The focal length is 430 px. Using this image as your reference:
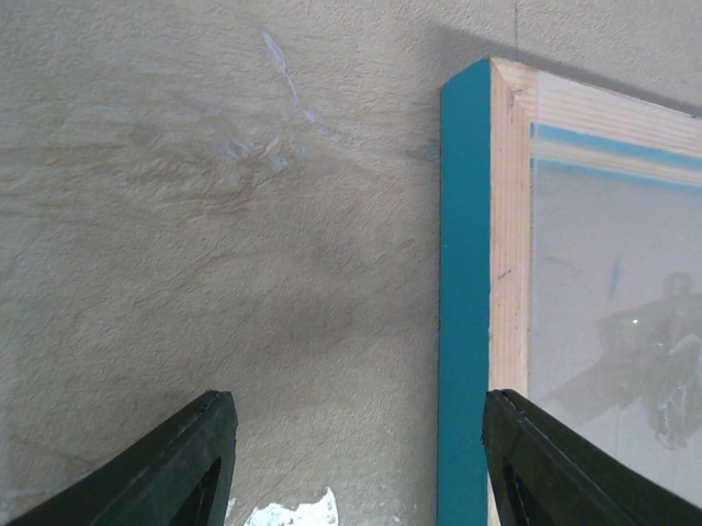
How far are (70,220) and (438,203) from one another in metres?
0.091

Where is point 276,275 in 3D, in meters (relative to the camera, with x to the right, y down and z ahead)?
(-0.018, 0.003, 0.104)

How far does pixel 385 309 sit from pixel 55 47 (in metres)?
0.094

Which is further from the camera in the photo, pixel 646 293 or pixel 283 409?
pixel 646 293

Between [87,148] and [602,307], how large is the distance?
0.543 feet

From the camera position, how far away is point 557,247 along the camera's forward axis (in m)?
0.145

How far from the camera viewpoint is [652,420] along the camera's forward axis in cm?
16.7

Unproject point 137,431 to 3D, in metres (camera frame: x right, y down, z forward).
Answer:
(-0.046, 0.036, 0.091)

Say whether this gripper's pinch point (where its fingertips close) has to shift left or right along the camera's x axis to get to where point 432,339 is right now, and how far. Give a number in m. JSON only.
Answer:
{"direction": "right", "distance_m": 0.022}

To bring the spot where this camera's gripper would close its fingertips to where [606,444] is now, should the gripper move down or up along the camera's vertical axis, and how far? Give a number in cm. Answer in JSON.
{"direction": "down", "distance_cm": 3.2}

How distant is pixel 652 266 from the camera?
0.168 meters

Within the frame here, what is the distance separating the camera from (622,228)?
160 mm

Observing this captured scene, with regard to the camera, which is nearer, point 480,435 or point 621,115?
point 480,435

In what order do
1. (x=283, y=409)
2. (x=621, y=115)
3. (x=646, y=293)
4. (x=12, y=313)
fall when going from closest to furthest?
(x=12, y=313)
(x=283, y=409)
(x=621, y=115)
(x=646, y=293)

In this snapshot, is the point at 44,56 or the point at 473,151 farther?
the point at 473,151

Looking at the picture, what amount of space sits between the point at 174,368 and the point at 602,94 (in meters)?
0.141

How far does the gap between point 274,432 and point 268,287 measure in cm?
3.5

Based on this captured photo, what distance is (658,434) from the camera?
0.168m

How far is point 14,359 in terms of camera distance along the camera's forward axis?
8.2 cm

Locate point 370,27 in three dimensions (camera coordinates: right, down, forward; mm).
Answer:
(5, -65, 116)

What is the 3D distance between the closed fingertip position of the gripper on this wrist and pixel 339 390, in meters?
0.016

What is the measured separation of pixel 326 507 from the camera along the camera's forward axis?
10.9 cm

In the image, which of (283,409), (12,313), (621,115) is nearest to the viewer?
(12,313)

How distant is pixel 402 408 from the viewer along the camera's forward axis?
0.118 metres

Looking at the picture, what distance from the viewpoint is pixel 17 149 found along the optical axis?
83 millimetres

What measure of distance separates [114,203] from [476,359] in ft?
0.306

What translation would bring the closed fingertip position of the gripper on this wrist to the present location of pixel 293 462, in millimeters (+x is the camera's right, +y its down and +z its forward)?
(-16, 15, 10)
